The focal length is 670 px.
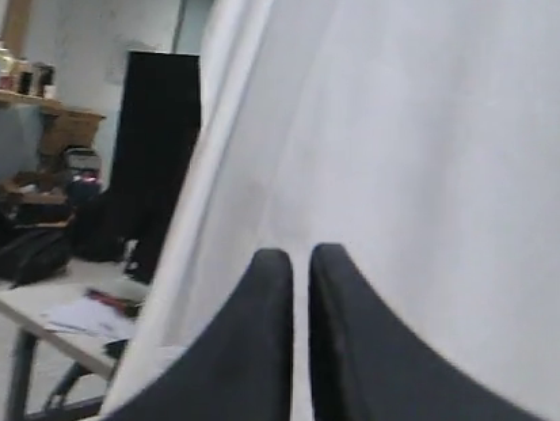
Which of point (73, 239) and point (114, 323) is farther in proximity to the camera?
point (73, 239)

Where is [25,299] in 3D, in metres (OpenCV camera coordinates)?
(-0.528, 0.182, 1.415)

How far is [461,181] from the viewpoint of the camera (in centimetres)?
71.3

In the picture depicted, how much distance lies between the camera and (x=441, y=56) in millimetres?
731

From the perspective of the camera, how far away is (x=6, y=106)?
5.013 metres

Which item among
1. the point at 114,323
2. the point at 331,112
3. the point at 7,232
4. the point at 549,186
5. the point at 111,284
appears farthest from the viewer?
the point at 7,232

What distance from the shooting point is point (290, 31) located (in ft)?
2.900

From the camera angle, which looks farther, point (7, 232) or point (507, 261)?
point (7, 232)

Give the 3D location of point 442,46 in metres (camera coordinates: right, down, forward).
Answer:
(0.181, -0.181, 0.730)

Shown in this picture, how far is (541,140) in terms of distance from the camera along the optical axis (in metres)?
0.658

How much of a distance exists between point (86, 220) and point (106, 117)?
2.835ft

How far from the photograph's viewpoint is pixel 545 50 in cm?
65.5

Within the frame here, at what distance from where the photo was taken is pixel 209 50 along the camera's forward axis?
3.008 ft

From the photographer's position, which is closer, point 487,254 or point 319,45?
point 487,254

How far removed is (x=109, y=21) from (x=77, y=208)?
1.499 metres

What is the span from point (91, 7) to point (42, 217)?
1.647m

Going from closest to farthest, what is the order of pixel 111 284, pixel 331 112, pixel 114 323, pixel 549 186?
1. pixel 549 186
2. pixel 331 112
3. pixel 114 323
4. pixel 111 284

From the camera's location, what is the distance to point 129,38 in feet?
17.639

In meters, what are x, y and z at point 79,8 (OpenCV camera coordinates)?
(-1.538, -1.539, 4.990)

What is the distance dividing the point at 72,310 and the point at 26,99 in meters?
3.463

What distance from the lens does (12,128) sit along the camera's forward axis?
5125mm

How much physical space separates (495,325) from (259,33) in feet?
1.576

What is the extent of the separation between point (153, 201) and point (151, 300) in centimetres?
42.4
